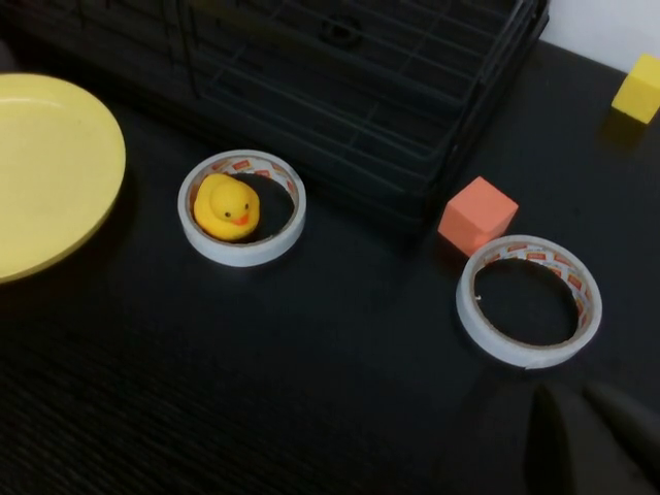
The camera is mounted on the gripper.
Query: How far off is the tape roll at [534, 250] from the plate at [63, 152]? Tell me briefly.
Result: Straight-line distance, the plate at [63, 152] to the tape roll at [534, 250]: 0.362 m.
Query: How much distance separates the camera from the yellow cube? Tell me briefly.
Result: The distance between the lens and the yellow cube is 0.531 m.
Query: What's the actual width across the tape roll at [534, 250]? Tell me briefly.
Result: Side to side, the width of the tape roll at [534, 250] is about 0.091 m.
